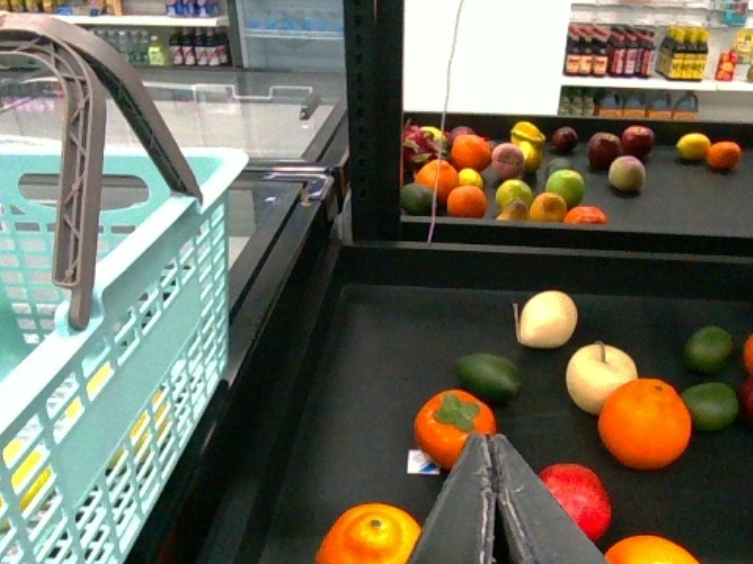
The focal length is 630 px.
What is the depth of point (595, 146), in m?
1.559
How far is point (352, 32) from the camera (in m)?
0.851
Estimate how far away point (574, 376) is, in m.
0.760
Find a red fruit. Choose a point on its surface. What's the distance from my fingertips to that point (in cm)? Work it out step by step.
Where the fingertips would meet: at (482, 455), depth ~ 10.2 cm
Red fruit: at (576, 497), depth ~ 57.2 cm
Ahead = object depth - fingertip depth = 57.2 - 10.2 = 47.0 cm
Right of the fingertips ~ 12.7 cm
Down from the fingertips ~ 13.8 cm
Straight-line distance = sqrt(ahead**2 + right**2 + down**2) = sqrt(47.0**2 + 12.7**2 + 13.8**2) = 50.6 cm
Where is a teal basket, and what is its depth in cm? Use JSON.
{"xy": [68, 350], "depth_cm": 26.0}
